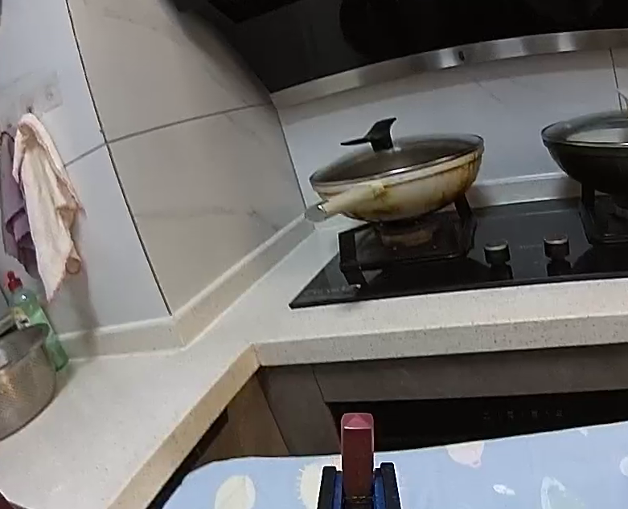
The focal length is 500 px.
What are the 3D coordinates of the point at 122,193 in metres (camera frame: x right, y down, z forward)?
(-0.297, -0.106, 0.738)

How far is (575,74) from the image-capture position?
92.8cm

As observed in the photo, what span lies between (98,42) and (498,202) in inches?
34.02

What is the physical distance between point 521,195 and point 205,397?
2.630 ft

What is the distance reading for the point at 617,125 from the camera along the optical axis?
2.235 feet

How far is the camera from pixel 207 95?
3.193ft

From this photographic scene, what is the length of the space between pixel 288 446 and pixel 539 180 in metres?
0.773

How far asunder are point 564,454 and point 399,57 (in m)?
0.864

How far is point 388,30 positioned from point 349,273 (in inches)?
20.46

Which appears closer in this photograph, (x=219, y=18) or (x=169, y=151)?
(x=169, y=151)

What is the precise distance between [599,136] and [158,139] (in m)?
0.720

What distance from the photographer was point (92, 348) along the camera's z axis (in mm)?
892

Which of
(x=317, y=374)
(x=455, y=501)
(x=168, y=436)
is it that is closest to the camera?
(x=455, y=501)

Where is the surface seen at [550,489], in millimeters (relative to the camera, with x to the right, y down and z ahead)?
(211, 203, 371)

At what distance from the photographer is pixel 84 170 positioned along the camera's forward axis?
75.0 cm

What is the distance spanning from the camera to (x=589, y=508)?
33.5 cm

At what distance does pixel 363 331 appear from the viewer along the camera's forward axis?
25.94 inches

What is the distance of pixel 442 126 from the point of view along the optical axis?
109.0cm

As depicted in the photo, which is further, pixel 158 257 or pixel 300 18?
pixel 300 18

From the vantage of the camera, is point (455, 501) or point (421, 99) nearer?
point (455, 501)

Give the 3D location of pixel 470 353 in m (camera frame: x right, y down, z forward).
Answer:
(0.202, 0.124, 0.610)

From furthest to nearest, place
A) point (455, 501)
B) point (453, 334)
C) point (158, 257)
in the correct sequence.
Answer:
point (158, 257) > point (453, 334) > point (455, 501)

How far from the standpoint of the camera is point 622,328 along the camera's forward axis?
0.510 meters
